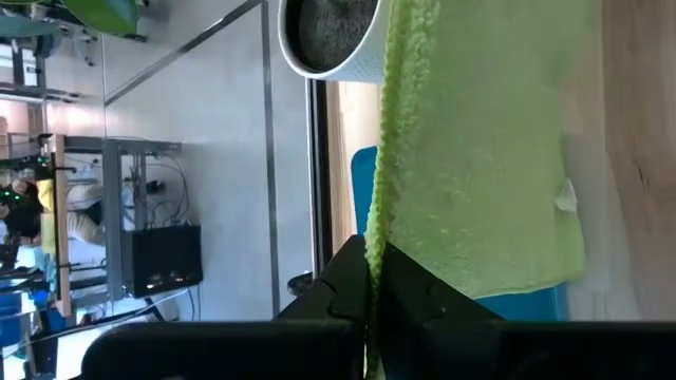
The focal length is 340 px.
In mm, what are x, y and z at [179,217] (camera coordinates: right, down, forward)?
(-1448, 221, 3058)

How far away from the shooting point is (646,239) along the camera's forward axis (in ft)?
0.856

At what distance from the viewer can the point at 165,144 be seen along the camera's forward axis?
319.5 cm

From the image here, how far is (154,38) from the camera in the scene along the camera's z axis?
330.2cm

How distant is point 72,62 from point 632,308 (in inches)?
208.78

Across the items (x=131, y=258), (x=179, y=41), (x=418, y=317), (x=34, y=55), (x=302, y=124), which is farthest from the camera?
(x=34, y=55)

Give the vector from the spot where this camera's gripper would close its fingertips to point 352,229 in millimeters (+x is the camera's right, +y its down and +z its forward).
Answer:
(6, 31, 361)

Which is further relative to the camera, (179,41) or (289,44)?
(179,41)

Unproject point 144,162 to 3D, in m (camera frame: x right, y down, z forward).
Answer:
(-1.923, -0.307, 3.330)

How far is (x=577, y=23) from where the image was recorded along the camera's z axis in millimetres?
282

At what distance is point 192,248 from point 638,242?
295.3cm

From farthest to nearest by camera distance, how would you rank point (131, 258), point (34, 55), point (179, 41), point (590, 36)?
point (34, 55), point (179, 41), point (131, 258), point (590, 36)

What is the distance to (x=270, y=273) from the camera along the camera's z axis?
219.0cm

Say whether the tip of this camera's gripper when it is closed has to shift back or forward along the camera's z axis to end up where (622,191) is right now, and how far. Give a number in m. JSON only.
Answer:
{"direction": "forward", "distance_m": 0.161}

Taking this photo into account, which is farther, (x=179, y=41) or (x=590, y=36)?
(x=179, y=41)

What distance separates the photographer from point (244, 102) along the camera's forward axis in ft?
7.537

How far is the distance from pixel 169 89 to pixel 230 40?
1.101 meters

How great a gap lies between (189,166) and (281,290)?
1.455 meters

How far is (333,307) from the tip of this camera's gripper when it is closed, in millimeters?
49

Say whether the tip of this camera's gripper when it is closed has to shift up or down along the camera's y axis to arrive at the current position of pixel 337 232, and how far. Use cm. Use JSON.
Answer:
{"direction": "down", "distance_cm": 3.7}

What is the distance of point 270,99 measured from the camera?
2.092m

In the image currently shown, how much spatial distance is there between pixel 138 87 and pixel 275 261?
2711mm

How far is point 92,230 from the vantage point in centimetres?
296.2

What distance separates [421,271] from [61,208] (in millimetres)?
2842

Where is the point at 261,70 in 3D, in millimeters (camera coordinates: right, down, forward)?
(-497, -775, 2147)

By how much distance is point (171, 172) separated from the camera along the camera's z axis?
3.120 m

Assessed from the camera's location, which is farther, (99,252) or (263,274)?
(99,252)
